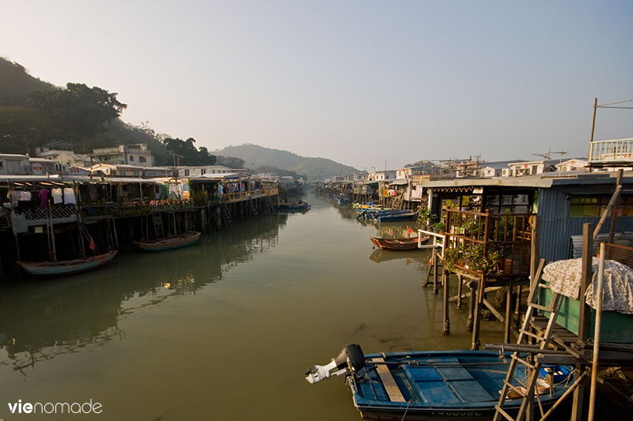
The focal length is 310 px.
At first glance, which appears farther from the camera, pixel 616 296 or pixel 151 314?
pixel 151 314

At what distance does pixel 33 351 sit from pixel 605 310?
49.8ft

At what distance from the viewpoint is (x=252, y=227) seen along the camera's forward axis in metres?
36.4

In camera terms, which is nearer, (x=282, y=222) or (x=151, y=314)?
(x=151, y=314)

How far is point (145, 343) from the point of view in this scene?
10391 millimetres

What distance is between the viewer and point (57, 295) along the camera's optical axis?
47.3 feet

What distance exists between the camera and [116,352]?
32.6 ft

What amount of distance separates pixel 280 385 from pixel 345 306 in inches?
215

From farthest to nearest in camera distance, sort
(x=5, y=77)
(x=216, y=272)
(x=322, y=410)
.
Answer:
(x=5, y=77) > (x=216, y=272) > (x=322, y=410)

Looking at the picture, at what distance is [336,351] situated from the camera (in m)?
9.79

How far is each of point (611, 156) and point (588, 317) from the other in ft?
31.9

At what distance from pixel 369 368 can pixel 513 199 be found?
7745mm

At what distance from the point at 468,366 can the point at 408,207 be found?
37047mm

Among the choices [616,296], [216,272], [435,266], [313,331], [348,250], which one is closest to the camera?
[616,296]

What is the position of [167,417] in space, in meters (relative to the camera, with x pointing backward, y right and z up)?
(-7.12, -3.38, -4.70)

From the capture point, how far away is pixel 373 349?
982 centimetres

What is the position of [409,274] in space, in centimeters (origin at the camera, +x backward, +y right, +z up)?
(-1775, 525, -362)

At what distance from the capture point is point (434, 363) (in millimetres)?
7480

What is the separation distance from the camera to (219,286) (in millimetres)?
16125

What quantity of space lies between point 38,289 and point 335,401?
15.5m

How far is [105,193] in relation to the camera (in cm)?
2273

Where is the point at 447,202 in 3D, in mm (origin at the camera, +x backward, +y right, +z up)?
(-13672, 5696, 344)
